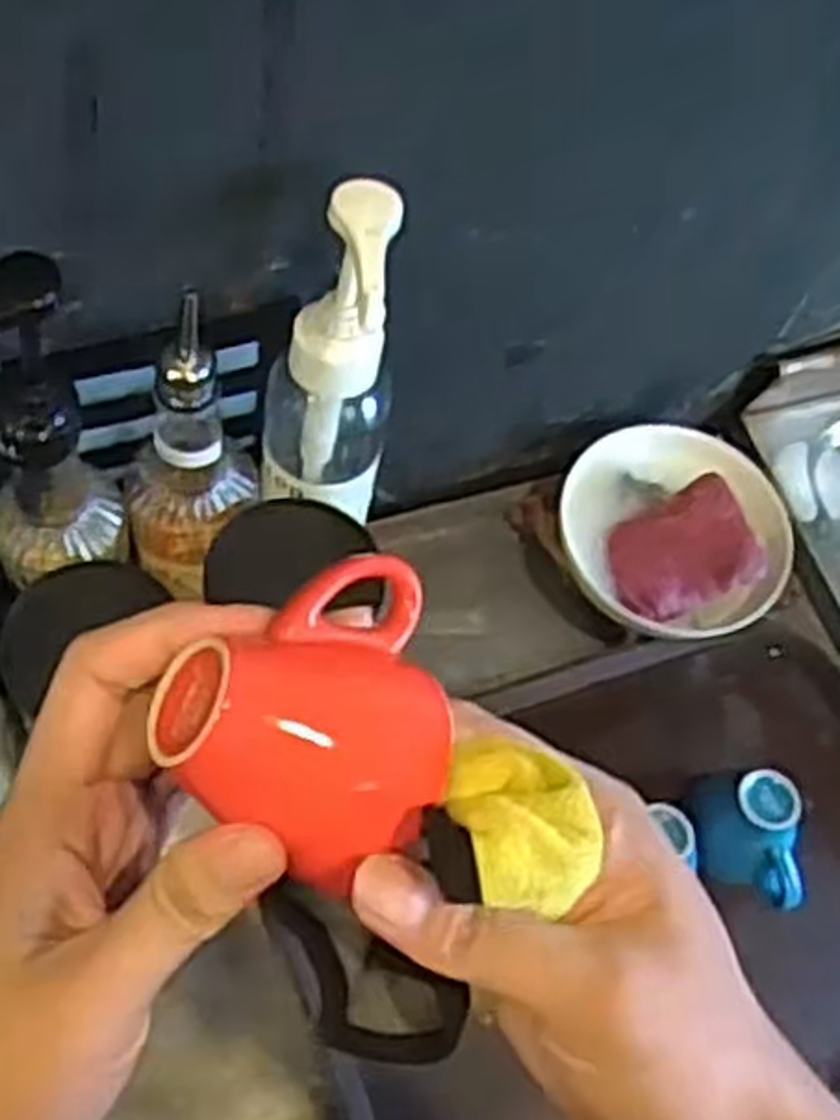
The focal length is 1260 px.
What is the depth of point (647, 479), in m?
0.789
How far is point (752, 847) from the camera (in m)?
0.707
